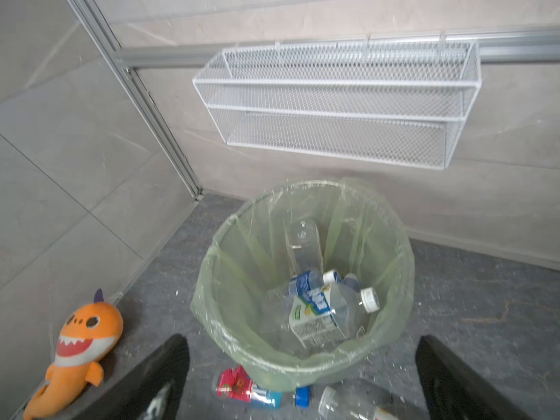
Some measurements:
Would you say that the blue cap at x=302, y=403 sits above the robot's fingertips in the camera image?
No.
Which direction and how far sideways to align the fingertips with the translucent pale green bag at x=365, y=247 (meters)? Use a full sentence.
To line the gripper up with the translucent pale green bag at x=365, y=247, it needs to move 0.095 meters right.
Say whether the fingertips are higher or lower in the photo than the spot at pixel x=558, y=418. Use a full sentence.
In the photo, the fingertips appear higher than the spot at pixel x=558, y=418.
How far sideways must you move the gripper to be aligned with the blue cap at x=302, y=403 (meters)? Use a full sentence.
Measured left/right from the fingertips, the blue cap at x=302, y=403 sits 0.008 meters left.
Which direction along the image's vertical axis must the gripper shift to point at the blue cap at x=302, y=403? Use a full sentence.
To line up on the blue cap at x=302, y=403, the camera view shows the gripper should go down.
